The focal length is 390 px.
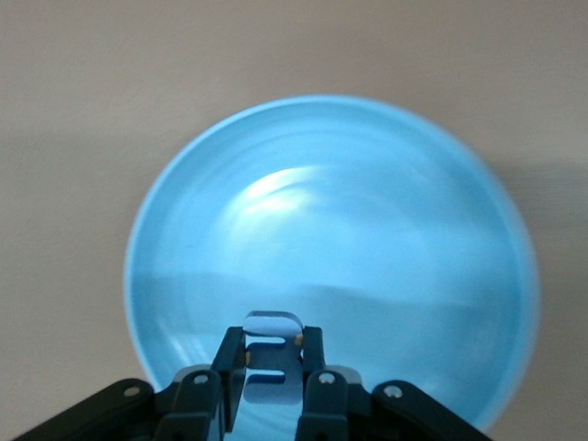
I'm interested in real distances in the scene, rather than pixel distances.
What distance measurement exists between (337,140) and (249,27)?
0.078 meters

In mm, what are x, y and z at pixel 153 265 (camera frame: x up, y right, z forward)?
(-24, -76, 211)

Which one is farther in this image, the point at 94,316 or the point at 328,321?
the point at 94,316

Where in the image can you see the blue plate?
(375, 225)

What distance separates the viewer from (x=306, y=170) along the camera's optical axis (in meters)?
0.202

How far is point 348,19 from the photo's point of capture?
0.639 ft

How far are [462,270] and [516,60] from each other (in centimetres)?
10.7

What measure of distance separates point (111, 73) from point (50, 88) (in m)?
0.039

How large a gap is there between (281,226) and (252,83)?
0.257 feet

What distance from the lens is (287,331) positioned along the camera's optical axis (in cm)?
14.9

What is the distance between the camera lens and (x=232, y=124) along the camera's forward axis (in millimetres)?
188

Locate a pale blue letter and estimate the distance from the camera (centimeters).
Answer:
[272,323], 15.0 centimeters

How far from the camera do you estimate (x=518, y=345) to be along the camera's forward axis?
18.5 centimetres

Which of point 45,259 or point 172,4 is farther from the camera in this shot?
point 45,259

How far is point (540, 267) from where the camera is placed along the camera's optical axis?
19.7 centimetres

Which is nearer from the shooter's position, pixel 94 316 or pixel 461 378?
pixel 461 378

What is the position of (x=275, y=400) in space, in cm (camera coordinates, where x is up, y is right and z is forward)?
(-6.8, -0.7, 14.6)

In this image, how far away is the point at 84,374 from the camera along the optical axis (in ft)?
0.796

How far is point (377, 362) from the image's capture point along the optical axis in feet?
0.692
